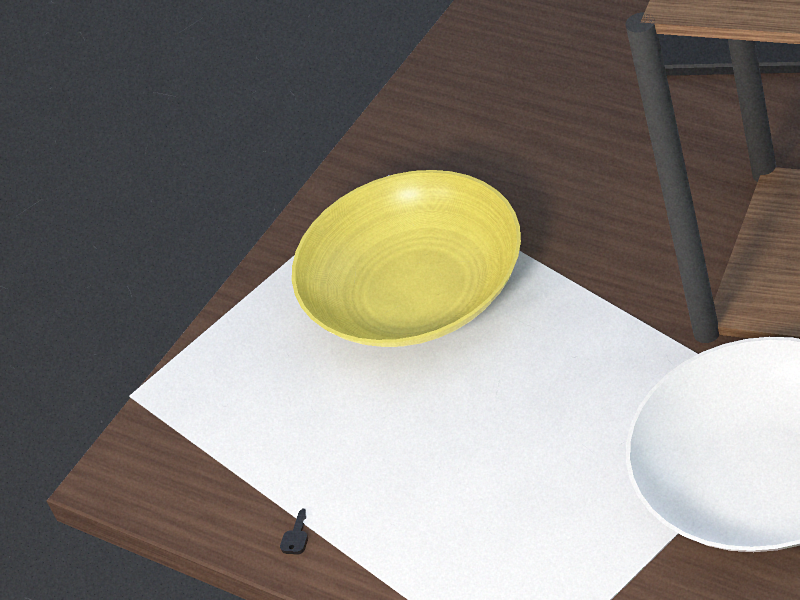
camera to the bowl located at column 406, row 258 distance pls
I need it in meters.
Roughly 1.93 m from the viewpoint.
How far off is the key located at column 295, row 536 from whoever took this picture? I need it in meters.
It's roughly 1.77 m from the lens.
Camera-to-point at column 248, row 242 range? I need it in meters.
The depth is 3.12 m.
